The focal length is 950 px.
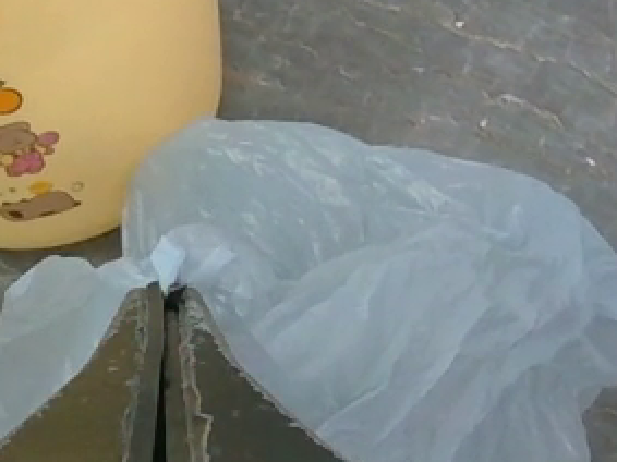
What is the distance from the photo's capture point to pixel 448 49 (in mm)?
574

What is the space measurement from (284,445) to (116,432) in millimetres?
15

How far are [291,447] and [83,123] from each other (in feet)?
1.169

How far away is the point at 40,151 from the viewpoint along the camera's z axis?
421 mm

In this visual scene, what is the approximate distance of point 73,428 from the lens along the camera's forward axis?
8.7 cm

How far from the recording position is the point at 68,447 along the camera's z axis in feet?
0.269

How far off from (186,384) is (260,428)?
1.5 centimetres

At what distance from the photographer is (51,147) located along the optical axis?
0.420m

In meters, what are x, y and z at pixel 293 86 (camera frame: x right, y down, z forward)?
(-0.010, -0.086, 0.563)

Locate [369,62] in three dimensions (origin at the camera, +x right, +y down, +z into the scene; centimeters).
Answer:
(3.5, -10.1, 57.1)

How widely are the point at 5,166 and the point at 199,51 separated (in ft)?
0.369

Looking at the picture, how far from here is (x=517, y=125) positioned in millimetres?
538

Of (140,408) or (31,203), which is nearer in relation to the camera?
(140,408)

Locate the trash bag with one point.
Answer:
(389, 297)

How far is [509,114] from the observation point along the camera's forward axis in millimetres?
543

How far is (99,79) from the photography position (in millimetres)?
406
